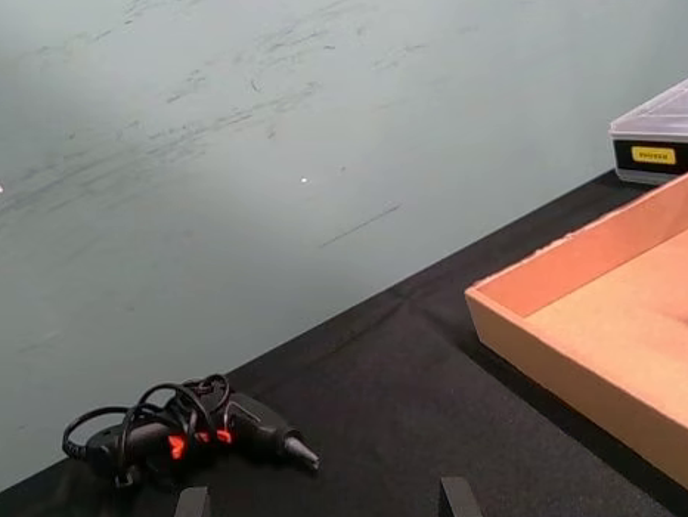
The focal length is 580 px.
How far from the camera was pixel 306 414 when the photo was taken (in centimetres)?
38.0

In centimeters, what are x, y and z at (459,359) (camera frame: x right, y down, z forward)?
(7.4, 6.5, 37.9)

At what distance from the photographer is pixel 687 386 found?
11.71 inches

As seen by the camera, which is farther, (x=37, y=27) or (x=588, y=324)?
(x=37, y=27)

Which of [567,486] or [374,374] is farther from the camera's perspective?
[374,374]

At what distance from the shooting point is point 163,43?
62.9 cm

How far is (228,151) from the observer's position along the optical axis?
687 millimetres

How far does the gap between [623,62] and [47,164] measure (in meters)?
0.78

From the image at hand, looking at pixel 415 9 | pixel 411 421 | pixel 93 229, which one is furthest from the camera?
pixel 415 9

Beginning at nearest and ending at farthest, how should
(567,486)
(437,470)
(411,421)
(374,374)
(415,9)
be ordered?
(567,486), (437,470), (411,421), (374,374), (415,9)

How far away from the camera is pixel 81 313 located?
678 millimetres

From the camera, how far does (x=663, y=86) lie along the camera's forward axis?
0.90 meters

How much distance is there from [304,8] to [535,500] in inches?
23.00

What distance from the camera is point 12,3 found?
1.858 ft

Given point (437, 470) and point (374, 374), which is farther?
point (374, 374)

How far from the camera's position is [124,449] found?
0.34m

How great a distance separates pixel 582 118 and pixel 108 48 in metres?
0.65

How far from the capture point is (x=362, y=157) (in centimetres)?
75.4

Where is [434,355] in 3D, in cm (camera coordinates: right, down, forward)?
(6.0, 6.5, 39.3)

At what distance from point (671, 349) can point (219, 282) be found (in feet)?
1.73

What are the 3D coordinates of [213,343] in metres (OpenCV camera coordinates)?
(-0.172, 0.112, 0.752)

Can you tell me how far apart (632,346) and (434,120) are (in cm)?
49.9

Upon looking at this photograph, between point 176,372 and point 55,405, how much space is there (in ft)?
0.50
